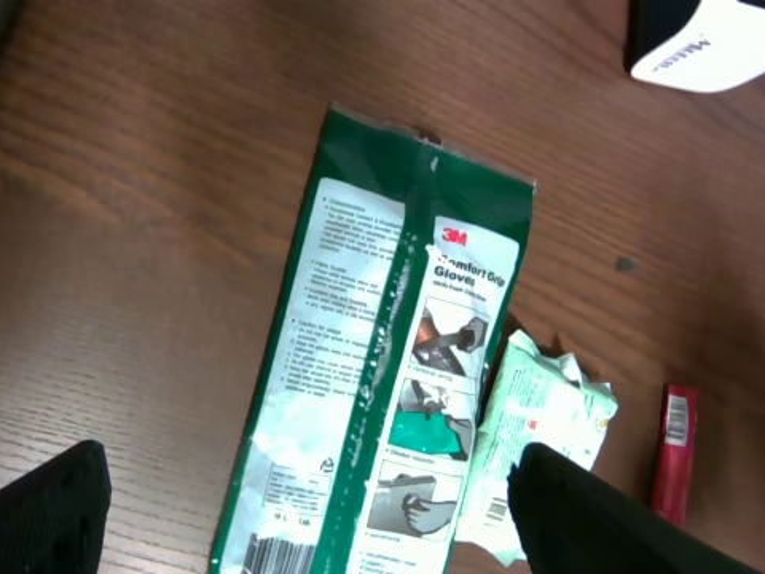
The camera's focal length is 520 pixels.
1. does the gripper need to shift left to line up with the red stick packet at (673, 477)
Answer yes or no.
no
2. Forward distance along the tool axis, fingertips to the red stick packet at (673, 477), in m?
0.19 meters or so.
